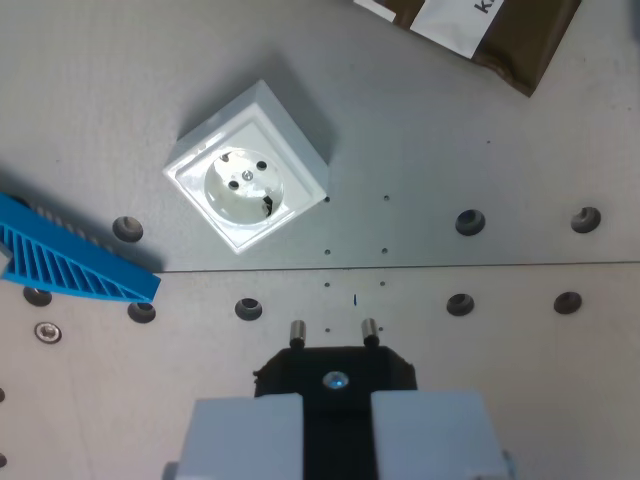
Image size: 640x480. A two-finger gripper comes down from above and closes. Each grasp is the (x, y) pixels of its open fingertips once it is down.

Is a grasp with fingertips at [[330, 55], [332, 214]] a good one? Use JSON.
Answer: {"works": false, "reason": "slips"}

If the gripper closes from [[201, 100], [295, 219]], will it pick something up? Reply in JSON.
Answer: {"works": true}

